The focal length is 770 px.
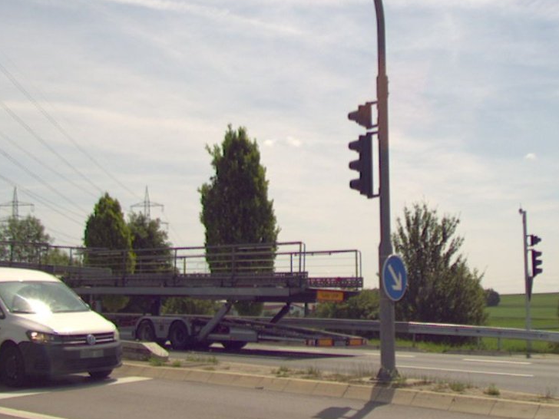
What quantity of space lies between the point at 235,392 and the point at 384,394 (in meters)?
2.14

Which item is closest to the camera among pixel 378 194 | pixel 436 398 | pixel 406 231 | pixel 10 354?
pixel 436 398

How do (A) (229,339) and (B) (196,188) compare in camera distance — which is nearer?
(A) (229,339)

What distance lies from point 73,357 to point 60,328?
47 centimetres

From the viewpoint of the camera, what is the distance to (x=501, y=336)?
23.9 m

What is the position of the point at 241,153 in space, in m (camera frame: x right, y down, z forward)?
(-1.74, -2.45, 35.03)

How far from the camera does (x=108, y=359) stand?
11.5m

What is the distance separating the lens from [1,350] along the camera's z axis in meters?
11.3

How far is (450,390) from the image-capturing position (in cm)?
920

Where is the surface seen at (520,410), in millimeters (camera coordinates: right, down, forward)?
(2609, 2118, 8194)

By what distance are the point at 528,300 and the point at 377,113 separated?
15.9m

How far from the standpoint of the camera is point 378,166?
10360 mm

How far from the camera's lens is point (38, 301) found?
1307cm

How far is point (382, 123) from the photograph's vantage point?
10.4 metres

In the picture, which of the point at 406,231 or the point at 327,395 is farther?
the point at 406,231

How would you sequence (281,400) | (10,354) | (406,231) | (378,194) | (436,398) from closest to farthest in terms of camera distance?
(436,398) → (281,400) → (378,194) → (10,354) → (406,231)

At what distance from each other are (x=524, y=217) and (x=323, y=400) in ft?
56.1

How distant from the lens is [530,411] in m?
8.11

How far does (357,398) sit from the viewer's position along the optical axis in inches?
375

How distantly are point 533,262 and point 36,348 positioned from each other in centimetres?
1771

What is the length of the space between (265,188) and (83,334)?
79.9 ft

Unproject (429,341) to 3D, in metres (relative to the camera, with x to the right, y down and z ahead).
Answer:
(5.83, 5.00, 29.56)
